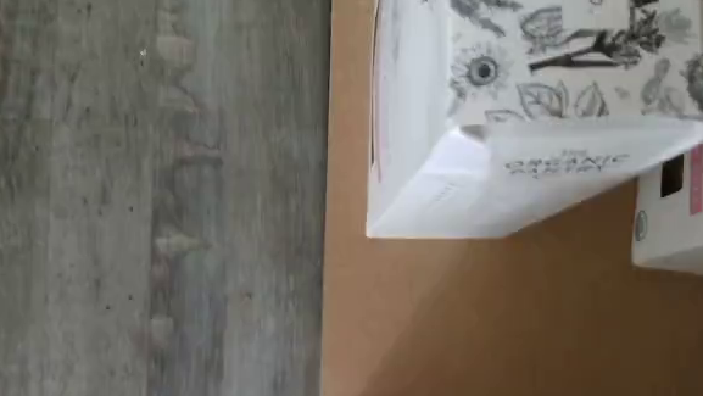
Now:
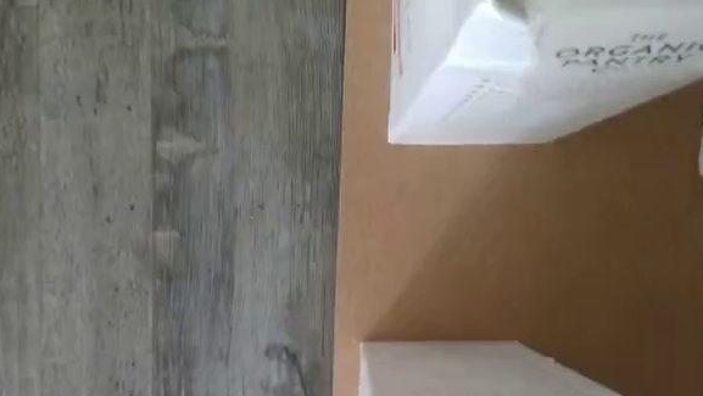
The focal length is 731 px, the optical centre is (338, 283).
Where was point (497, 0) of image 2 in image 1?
[463, 127]
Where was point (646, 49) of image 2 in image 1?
[572, 161]
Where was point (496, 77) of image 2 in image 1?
[460, 182]
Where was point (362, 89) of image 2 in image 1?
[343, 193]
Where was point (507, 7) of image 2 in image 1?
[469, 132]
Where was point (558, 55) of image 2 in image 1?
[507, 166]
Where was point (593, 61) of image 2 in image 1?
[534, 170]
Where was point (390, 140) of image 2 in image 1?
[368, 235]
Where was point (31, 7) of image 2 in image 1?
[45, 121]
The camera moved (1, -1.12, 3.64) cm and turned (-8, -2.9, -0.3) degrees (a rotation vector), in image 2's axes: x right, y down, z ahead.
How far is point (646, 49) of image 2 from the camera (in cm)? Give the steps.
Same point in image 1: (572, 161)
Lens distortion: small
Corrected for the turn = (572, 161) rotated by (8, 2.9, 0.3) degrees = (623, 51)
Parallax in x = 623 - 646 = -23 px
Pixels from centre = 623 - 338 = 285 px
Depth = (focal length · move right - pixels from centre · move ahead) / parallax = (731 · 1 - 285 · 3.64) / (-23) = (731 - 1037.4) / (-23) = -306.4 / (-23) = 13.3 cm
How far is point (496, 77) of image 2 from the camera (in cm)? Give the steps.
Same point in image 1: (460, 182)
Lens distortion: small
Corrected for the turn = (460, 182) rotated by (8, 2.9, 0.3) degrees = (504, 74)
Parallax in x = 504 - 496 = 8 px, too small to triangulate
Estimated depth ≈ 16.2 cm
